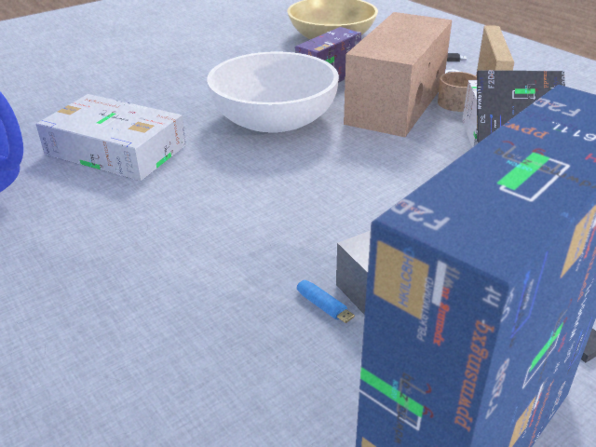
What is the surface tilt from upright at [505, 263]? 90 degrees
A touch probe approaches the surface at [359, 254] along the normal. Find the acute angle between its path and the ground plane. 90 degrees
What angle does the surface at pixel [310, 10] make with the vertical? 30 degrees
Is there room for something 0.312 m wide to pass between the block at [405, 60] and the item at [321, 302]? no
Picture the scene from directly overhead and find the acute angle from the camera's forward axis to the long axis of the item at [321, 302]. 43 degrees
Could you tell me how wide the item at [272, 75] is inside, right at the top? 0.109 m
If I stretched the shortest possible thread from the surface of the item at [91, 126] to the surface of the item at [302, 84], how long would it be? 0.032 m
